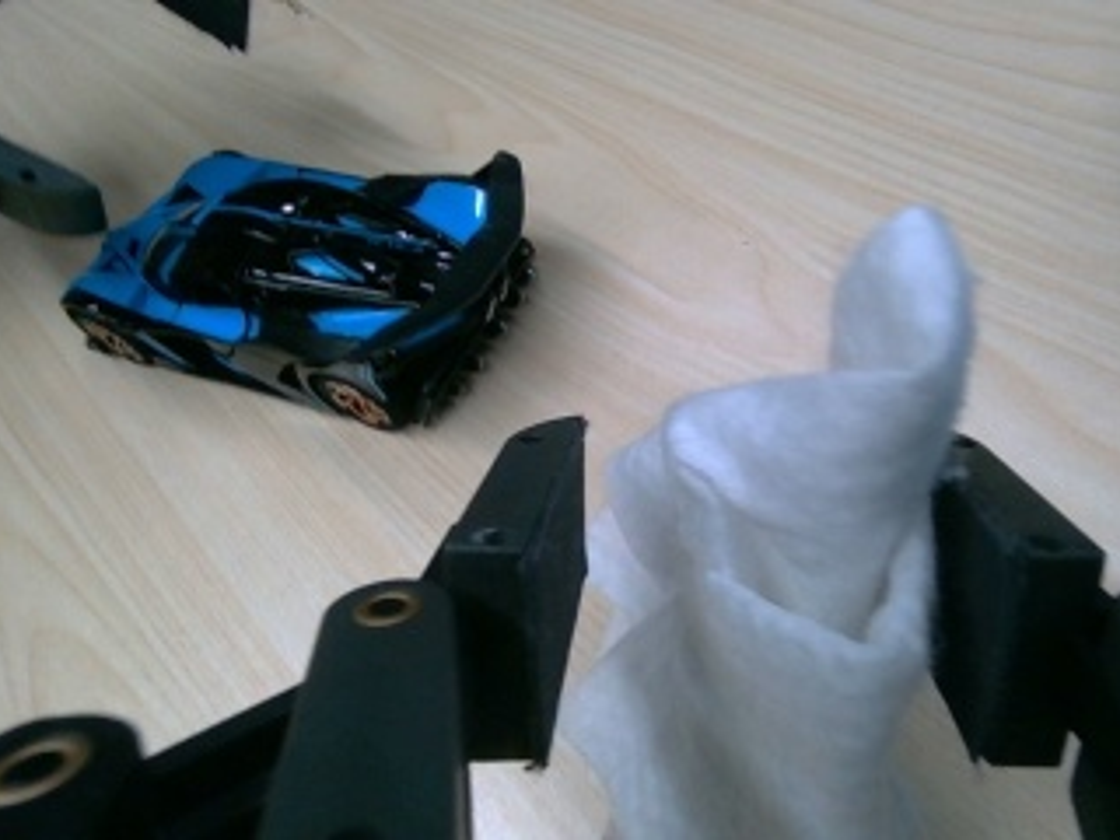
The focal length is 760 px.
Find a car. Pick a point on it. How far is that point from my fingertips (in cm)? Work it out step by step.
Where the fingertips would meet: at (720, 464), depth ~ 11.2 cm
Car: at (295, 285), depth ~ 18.6 cm
Forward = object depth - fingertip depth = 18.6 - 11.2 = 7.4 cm
Right of the fingertips ~ -9.8 cm
Down from the fingertips ~ -3.9 cm
Total distance = sqrt(forward**2 + right**2 + down**2) = sqrt(7.4**2 + (-9.8)**2 + (-3.9)**2) = 12.9 cm
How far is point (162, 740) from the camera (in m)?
0.15
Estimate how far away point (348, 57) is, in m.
0.30
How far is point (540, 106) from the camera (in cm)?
25.7
